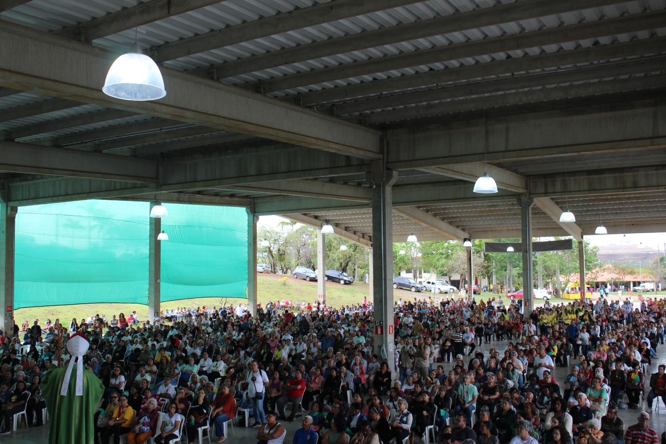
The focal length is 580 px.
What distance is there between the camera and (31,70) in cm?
742

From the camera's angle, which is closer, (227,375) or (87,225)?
(227,375)

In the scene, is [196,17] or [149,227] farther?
[149,227]

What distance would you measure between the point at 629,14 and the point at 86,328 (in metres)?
19.9

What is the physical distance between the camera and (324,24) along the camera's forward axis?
27.6 ft

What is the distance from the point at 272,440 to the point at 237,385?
342 centimetres

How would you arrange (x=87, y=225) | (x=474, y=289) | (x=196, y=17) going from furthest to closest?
(x=474, y=289) > (x=87, y=225) > (x=196, y=17)

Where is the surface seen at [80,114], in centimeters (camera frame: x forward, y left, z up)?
(1323, 577, 246)

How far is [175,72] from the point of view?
911cm

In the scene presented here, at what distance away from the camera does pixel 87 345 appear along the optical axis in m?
6.61

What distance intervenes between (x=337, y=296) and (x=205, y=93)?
40.7 m

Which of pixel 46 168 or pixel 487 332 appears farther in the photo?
pixel 487 332

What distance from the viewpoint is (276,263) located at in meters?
67.6

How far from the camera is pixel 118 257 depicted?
27.4m

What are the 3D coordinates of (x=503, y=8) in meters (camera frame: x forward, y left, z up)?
(7.76, -2.30, 2.86)

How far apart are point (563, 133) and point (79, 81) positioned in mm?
9373

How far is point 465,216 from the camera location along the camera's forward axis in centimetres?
3316

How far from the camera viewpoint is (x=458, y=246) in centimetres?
6131

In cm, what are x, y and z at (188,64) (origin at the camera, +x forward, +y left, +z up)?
(981, 245, 267)

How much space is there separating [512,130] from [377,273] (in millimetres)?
4775

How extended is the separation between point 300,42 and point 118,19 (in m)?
2.77

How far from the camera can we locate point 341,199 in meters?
22.7

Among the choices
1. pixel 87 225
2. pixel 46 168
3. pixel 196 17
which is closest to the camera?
pixel 196 17
